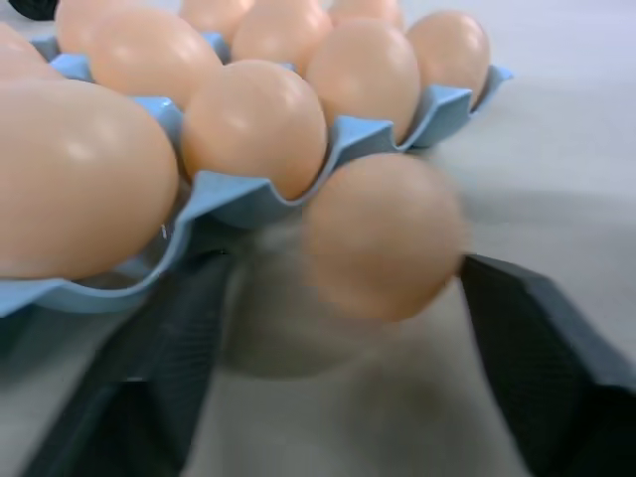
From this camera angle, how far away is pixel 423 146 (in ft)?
0.522

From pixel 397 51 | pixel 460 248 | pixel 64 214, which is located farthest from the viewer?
pixel 397 51

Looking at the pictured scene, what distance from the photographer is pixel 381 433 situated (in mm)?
87

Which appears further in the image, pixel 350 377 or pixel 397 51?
pixel 397 51

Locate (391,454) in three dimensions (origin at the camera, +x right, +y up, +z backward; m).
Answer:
(0.016, -0.046, -0.084)

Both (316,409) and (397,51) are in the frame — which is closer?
(316,409)

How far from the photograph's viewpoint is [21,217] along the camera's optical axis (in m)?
0.070

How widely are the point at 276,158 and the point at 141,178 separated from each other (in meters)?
0.033

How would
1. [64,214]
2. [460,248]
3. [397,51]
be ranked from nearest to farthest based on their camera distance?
[64,214] < [460,248] < [397,51]

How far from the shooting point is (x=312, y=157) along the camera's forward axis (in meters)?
0.108

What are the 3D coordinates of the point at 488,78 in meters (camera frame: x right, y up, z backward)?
(0.071, 0.068, -0.162)

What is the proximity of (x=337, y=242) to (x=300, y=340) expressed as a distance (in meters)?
0.029

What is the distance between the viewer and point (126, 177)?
3.20 inches

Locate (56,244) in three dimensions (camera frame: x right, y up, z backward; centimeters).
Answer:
(-4.9, -0.1, -7.3)

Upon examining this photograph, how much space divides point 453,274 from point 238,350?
0.057 meters

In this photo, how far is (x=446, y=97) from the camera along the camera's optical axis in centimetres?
13.5

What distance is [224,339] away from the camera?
10.1cm

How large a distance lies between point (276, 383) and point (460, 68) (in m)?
0.129

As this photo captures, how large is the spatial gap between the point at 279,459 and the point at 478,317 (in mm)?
52

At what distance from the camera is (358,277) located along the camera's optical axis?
0.296ft

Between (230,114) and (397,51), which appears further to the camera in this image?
(397,51)

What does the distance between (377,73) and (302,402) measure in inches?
4.03

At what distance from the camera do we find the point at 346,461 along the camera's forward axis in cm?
8.2
